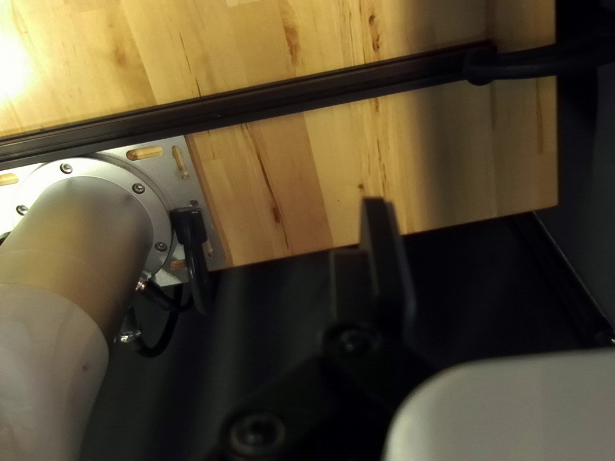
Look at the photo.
deeper of the spot at pixel 147,32 and the spot at pixel 467,309 ... spot at pixel 467,309
greater camera distance (the spot at pixel 544,49, the spot at pixel 471,401) ... spot at pixel 544,49
distance between the spot at pixel 522,123 and the spot at pixel 544,49 (cm) ... 7.6
camera range gap the spot at pixel 194,410 over the spot at pixel 0,125 (cm) ... 11.2
depth reading for the spot at pixel 522,123 (cm) ... 47.7
straight-line distance the spot at pixel 0,125 to the spot at pixel 194,410 (cm) ... 30.2
distance between the spot at pixel 471,401 and the spot at pixel 147,32 (cm) ... 42.1
